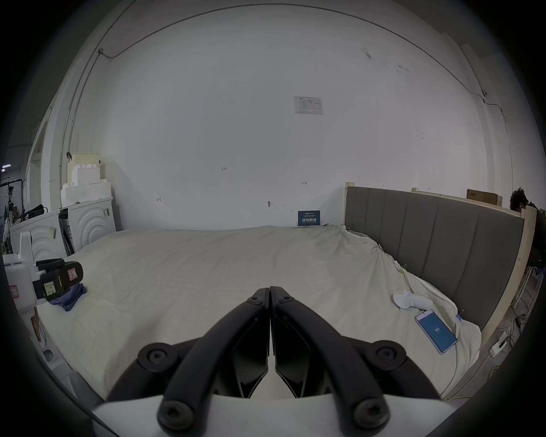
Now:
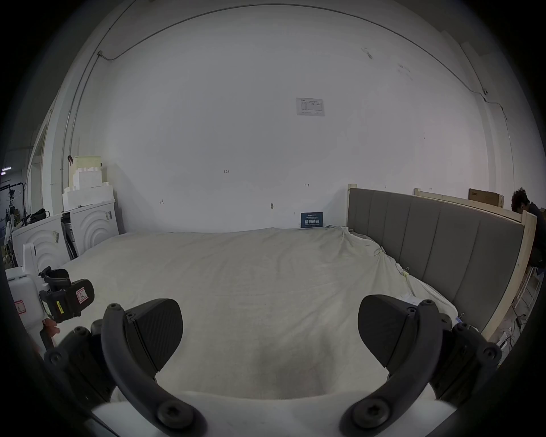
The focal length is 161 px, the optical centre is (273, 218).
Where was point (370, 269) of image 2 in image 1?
[367, 266]
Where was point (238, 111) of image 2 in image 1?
[236, 109]
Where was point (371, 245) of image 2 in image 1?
[369, 242]
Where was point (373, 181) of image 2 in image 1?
[371, 180]
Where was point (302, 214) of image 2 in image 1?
[299, 212]
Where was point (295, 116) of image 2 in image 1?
[293, 115]
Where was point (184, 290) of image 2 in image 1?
[178, 285]
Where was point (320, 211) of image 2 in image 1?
[317, 209]
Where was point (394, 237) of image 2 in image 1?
[391, 235]
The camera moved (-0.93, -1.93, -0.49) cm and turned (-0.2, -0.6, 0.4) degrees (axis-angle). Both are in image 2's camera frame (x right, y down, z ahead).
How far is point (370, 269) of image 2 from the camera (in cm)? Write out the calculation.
Same point in image 1: (367, 266)
Lens distortion: too large to triangulate
Estimated depth ≈ 54.3 cm
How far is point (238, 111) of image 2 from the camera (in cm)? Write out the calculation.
Same point in image 1: (236, 109)
Lens distortion: too large to triangulate
Estimated depth ≈ 106.0 cm
